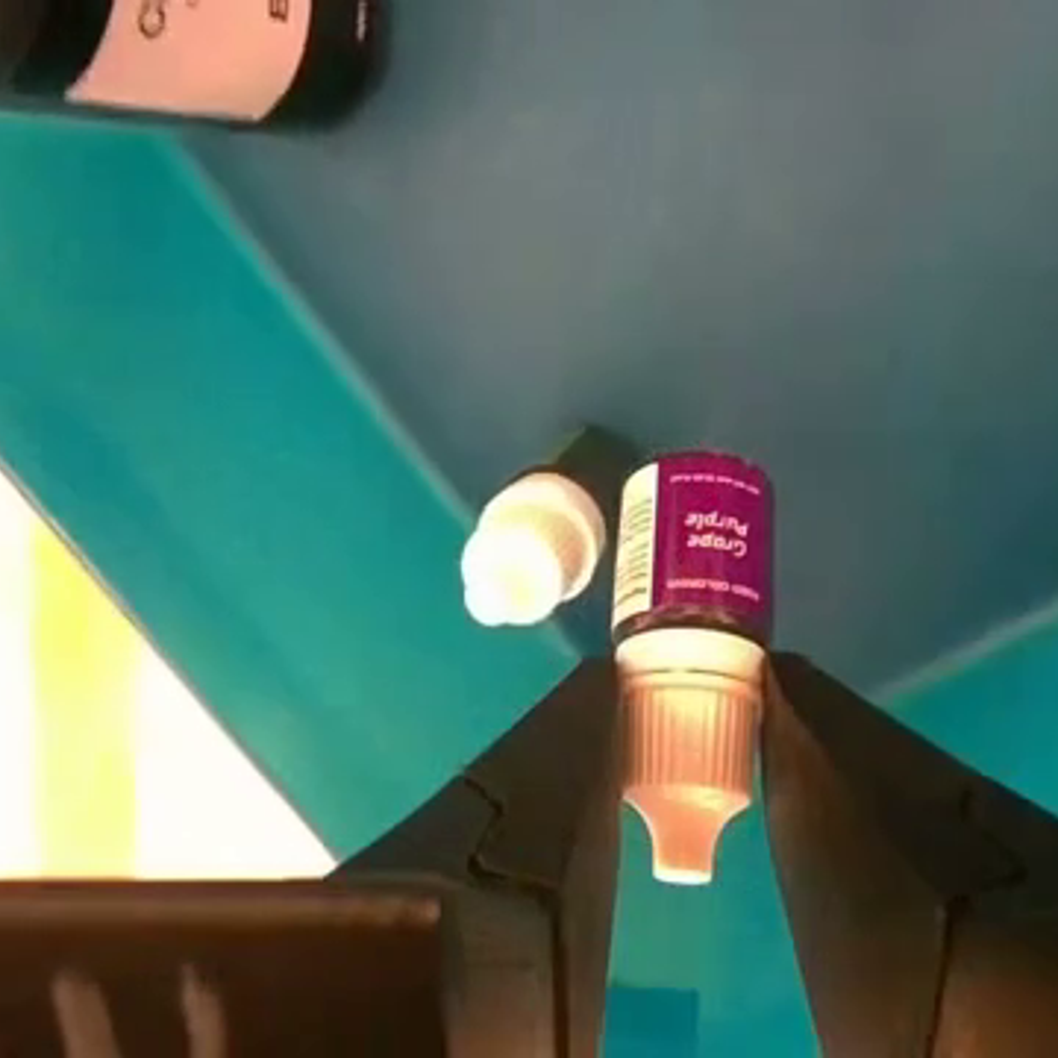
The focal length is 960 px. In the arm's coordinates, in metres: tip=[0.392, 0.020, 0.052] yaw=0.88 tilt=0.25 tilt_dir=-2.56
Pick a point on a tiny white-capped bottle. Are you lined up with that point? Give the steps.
Tiny white-capped bottle: at (695, 583)
Going straight down, the gripper lands at: (700, 704)
Error right in the image ≈ 0.000 m
Error up in the image ≈ 0.016 m
Image right, in the arm's axes = (cos(yaw), sin(yaw)) = (cos(0.88), sin(0.88)) = (0.637, 0.771)
Image up, in the arm's axes = (-sin(yaw), cos(yaw)) = (-0.771, 0.637)
Move = error right × image right + error up × image up = 0.000 × (0.637, 0.771) + 0.016 × (-0.771, 0.637) = (-0.012, 0.010) m
Goal = tip + move = (0.392, 0.020) + (-0.012, 0.010) = (0.380, 0.030) m
Distance to move = √((-0.012)² + 0.010²) = 0.016 m
Lined up (within 0.02 m)? 0.016 < 0.02, so yes
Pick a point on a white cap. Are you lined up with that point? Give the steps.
White cap: at (536, 542)
Going straight down, the gripper lands at: (700, 704)
Error right in the image ≈ -0.024 m
Error up in the image ≈ 0.014 m
Image right, in the arm's axes = (cos(yaw), sin(yaw)) = (cos(0.88), sin(0.88)) = (0.637, 0.771)
Image up, in the arm's axes = (-sin(yaw), cos(yaw)) = (-0.771, 0.637)
Move = error right × image right + error up × image up = -0.024 × (0.637, 0.771) + 0.014 × (-0.771, 0.637) = (-0.026, -0.010) m
Goal = tip + move = (0.392, 0.020) + (-0.026, -0.010) = (0.366, 0.010) m
Distance to move = √((-0.026)² + (-0.010)²) = 0.028 m
Lined up (within 0.02 m)? 0.028 ≥ 0.02, so no
